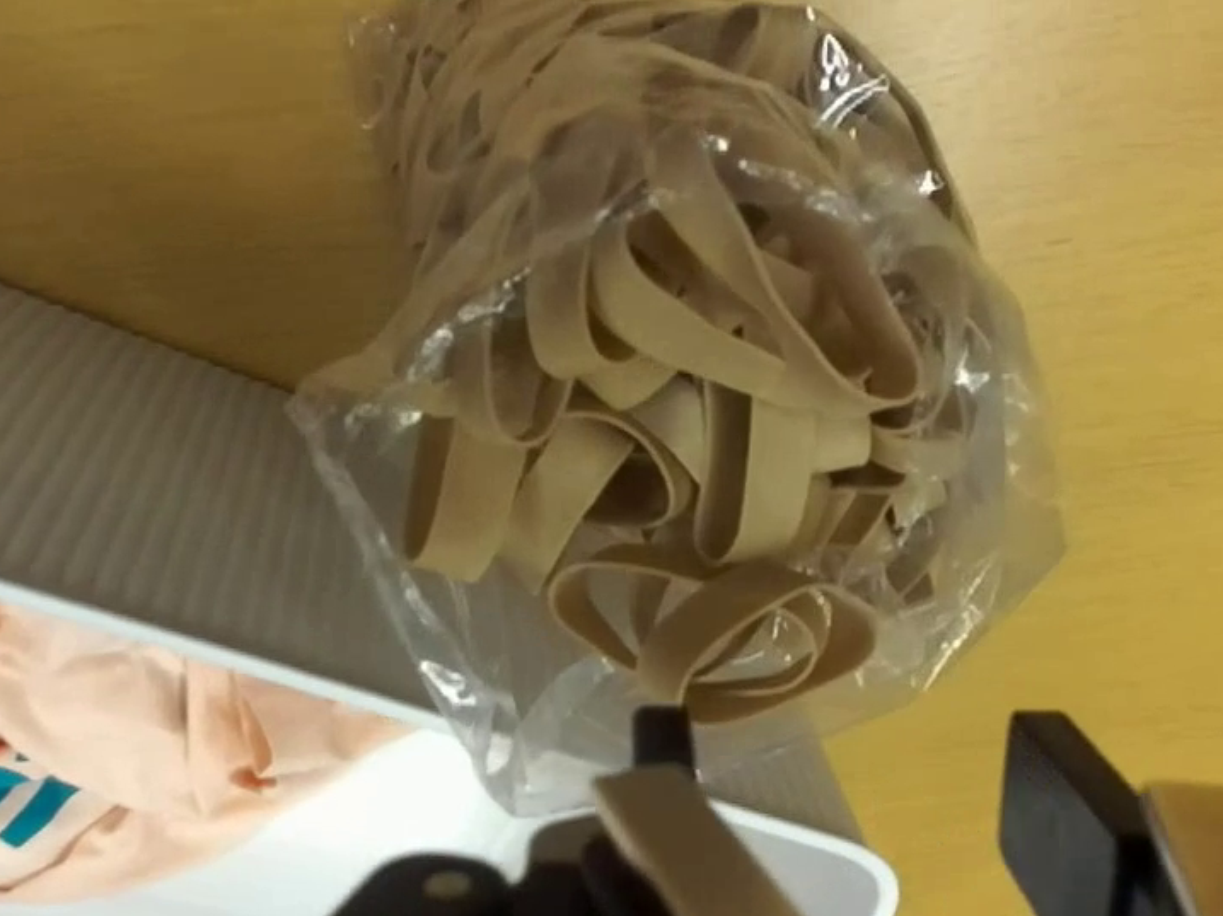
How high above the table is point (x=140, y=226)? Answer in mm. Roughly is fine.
Approximately 0 mm.

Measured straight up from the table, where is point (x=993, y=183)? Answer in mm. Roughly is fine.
Approximately 0 mm.

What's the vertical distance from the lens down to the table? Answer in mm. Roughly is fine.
Approximately 392 mm.

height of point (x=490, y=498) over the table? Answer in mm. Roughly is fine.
Approximately 198 mm.

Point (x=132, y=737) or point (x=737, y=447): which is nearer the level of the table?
Point (x=132, y=737).

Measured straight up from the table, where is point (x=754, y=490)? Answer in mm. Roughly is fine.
Approximately 205 mm.

